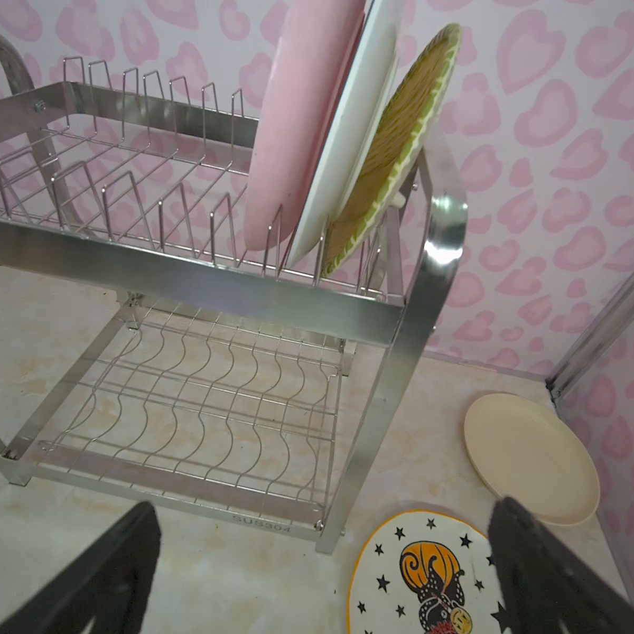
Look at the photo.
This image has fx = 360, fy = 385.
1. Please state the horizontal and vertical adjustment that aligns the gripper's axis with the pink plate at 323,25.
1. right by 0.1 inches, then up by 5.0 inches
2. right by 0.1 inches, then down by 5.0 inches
1. right by 0.1 inches, then up by 5.0 inches
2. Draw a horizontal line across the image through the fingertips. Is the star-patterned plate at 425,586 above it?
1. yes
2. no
2. no
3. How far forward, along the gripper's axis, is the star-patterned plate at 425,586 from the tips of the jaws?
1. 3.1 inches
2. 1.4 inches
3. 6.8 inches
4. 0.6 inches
3. 6.8 inches
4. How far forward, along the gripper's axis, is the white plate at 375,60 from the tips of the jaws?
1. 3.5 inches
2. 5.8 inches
2. 5.8 inches
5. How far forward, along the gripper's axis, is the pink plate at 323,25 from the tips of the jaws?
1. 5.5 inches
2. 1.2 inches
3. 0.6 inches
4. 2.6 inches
1. 5.5 inches
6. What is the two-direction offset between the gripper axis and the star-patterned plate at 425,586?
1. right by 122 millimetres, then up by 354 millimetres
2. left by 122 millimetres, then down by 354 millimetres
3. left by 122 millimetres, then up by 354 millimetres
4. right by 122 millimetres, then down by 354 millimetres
4. right by 122 millimetres, then down by 354 millimetres
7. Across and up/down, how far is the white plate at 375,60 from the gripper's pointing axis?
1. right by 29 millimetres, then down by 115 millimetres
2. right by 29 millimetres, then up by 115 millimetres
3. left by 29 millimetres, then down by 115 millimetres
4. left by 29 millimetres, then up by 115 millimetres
2. right by 29 millimetres, then up by 115 millimetres
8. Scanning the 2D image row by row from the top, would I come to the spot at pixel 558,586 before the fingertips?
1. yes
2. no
2. no
